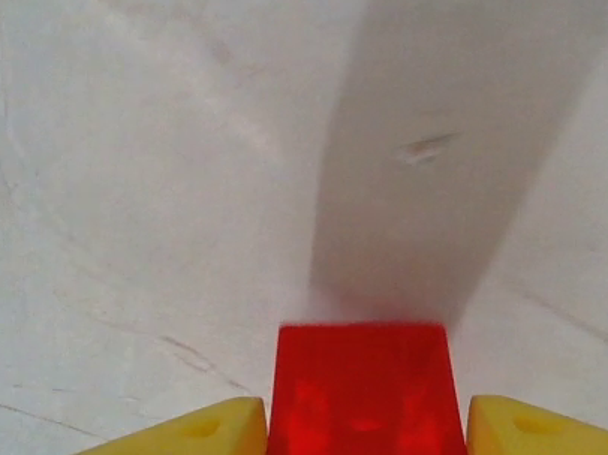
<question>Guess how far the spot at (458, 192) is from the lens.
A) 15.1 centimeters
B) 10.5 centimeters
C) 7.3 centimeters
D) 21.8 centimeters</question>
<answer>B</answer>
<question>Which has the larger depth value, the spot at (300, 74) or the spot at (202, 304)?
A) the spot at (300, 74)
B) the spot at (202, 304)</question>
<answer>B</answer>
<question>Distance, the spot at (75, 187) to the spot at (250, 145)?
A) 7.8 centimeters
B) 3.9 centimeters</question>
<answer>B</answer>
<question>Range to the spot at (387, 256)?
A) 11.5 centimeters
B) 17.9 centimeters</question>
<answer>A</answer>
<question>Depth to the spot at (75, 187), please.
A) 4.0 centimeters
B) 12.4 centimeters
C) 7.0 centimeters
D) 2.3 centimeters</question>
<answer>B</answer>
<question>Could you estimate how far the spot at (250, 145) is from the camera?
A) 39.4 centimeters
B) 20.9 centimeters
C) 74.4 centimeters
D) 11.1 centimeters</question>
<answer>D</answer>
